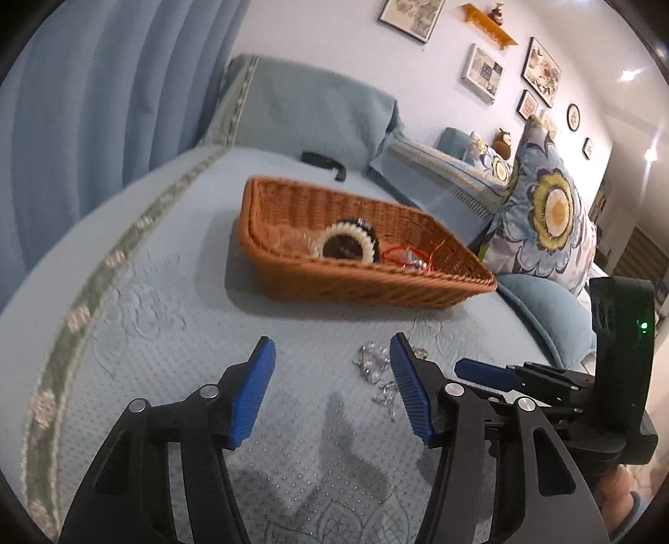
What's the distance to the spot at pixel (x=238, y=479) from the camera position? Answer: Its depth is about 9.7 cm.
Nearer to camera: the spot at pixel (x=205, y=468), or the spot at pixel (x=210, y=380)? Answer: the spot at pixel (x=205, y=468)
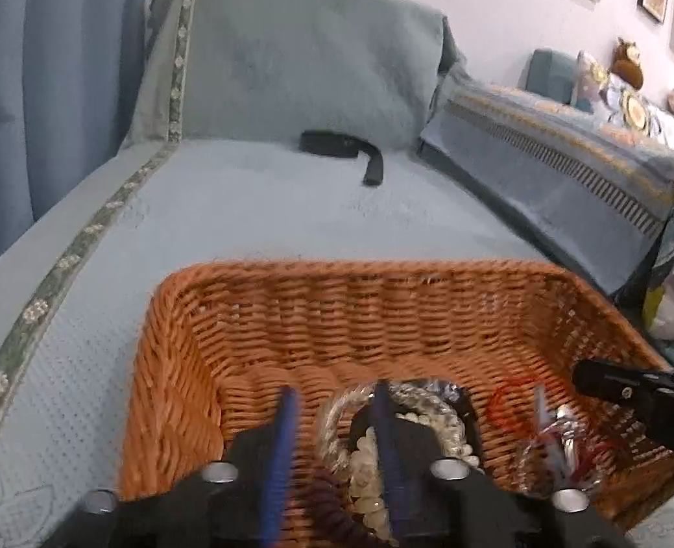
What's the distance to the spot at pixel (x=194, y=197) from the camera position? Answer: Its depth is about 50.6 cm.
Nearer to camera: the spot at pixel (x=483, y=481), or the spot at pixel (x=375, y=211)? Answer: the spot at pixel (x=483, y=481)
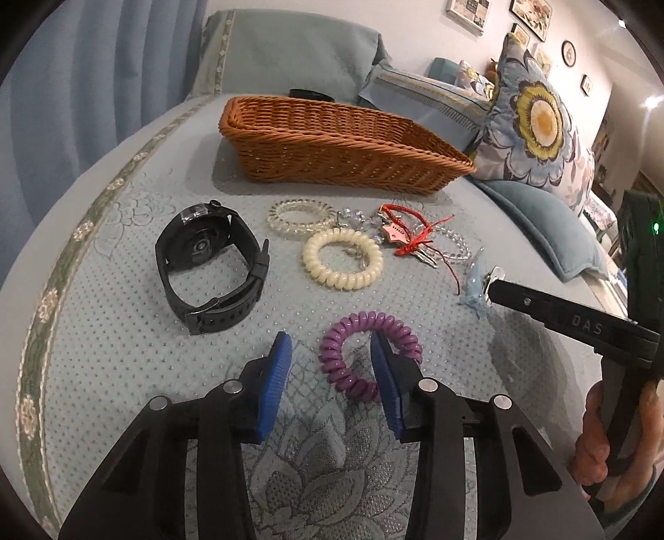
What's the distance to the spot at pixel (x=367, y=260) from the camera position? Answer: Its depth is about 17.8 cm.
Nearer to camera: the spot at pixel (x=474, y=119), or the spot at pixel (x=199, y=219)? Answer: the spot at pixel (x=199, y=219)
